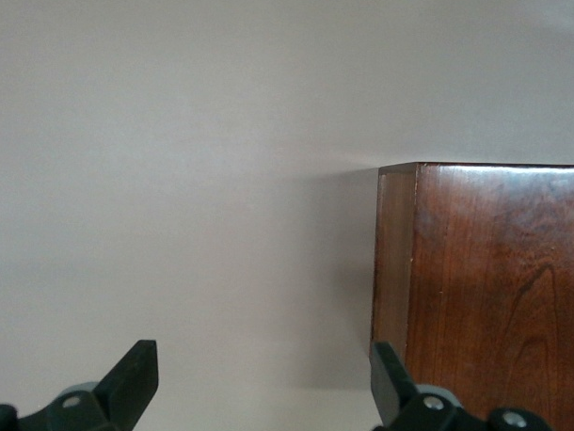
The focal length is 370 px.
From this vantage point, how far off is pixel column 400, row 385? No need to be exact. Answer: Approximately 12 centimetres
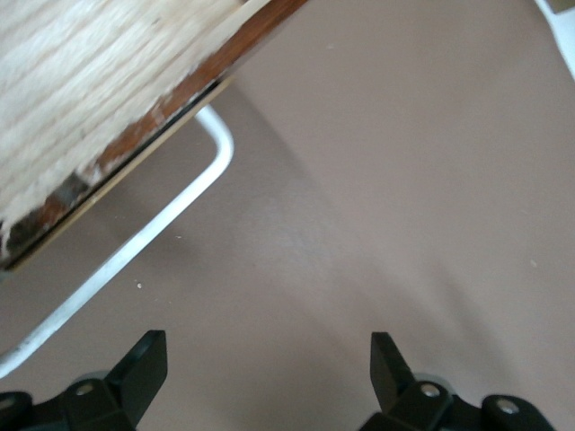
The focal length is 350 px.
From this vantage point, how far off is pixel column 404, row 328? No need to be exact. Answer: Approximately 41 centimetres
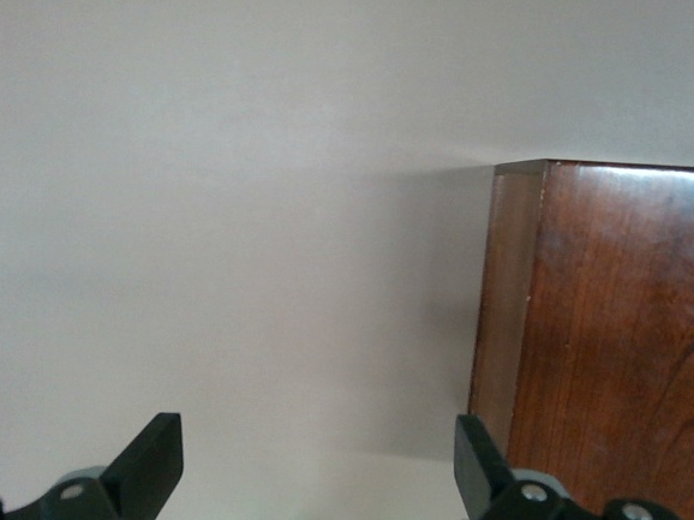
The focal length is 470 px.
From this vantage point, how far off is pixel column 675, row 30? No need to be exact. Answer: Approximately 52 centimetres
